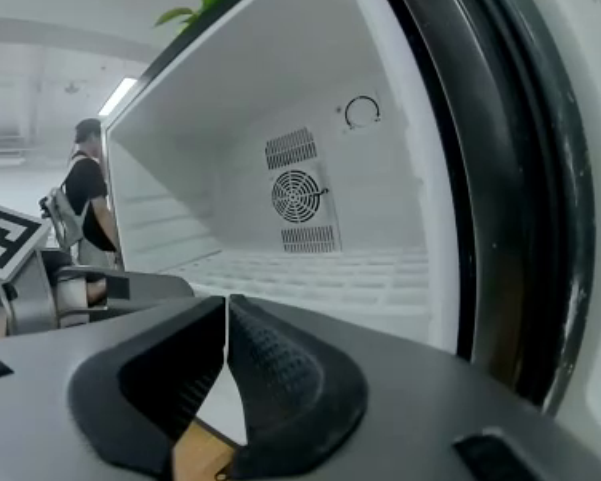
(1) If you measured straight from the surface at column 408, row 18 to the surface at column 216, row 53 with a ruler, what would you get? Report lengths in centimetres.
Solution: 15.7 cm.
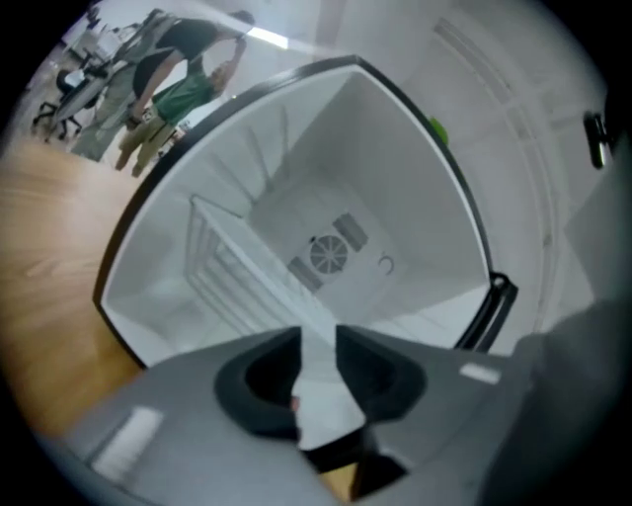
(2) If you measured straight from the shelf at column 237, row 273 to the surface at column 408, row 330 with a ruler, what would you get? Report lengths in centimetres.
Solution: 34.6 cm.
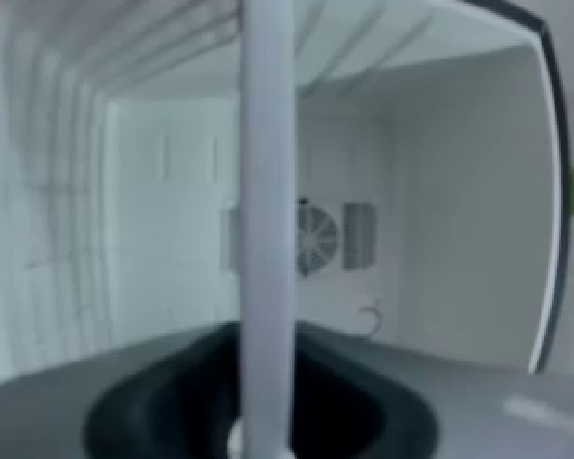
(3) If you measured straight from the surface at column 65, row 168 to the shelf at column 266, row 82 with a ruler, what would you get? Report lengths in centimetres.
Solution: 23.9 cm.
